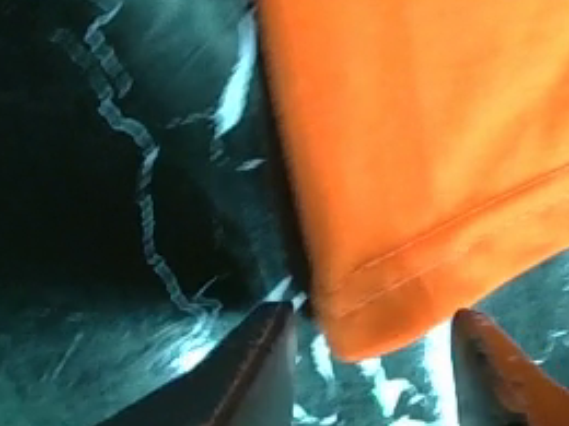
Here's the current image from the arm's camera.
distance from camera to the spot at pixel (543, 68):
16 cm
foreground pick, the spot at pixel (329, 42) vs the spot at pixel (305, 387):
the spot at pixel (329, 42)
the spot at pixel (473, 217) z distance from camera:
16 cm
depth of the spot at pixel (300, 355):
17 cm
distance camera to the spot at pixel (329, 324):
16 cm
